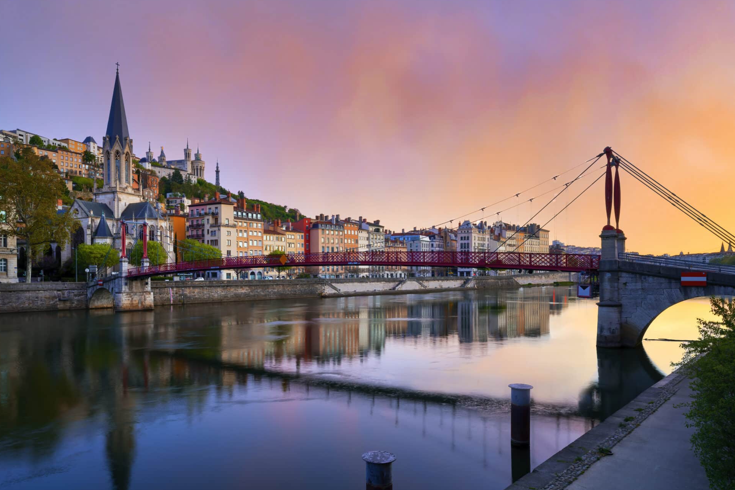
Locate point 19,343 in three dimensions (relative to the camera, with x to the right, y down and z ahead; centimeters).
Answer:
(-1748, 497, 2461)

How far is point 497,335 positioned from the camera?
28.1 metres

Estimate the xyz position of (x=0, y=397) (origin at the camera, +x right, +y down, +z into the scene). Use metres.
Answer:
(-11.10, 4.61, 14.80)

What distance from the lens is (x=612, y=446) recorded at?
837 cm

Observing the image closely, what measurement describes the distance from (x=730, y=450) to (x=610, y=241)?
51.5 feet

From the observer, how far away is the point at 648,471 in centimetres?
710

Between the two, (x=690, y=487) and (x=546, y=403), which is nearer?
(x=690, y=487)

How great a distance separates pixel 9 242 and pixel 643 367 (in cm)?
5221

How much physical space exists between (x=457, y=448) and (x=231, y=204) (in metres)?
73.5

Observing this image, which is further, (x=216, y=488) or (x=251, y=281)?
(x=251, y=281)

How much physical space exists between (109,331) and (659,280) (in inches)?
1142

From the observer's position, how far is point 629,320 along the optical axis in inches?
782

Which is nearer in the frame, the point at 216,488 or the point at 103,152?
the point at 216,488

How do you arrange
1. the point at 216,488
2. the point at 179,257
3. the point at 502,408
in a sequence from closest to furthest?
1. the point at 216,488
2. the point at 502,408
3. the point at 179,257

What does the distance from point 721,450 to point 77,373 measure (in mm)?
19563

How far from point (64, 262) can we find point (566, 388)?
62590 mm

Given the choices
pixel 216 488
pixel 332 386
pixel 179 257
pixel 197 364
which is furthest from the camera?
pixel 179 257

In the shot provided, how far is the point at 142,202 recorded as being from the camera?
244ft

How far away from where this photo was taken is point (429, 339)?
27.1 m

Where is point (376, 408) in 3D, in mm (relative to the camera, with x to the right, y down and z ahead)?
(240, 4526, 13619)

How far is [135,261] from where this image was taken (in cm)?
5556

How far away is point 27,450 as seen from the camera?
1045cm

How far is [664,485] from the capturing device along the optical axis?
6.62 meters
